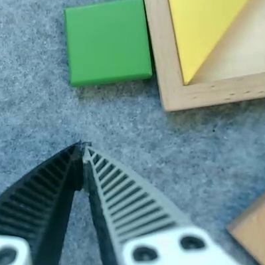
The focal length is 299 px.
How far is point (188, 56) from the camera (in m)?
0.120
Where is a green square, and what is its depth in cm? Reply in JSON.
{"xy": [108, 40], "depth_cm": 12.3}
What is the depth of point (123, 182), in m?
0.097
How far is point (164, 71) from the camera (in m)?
0.121
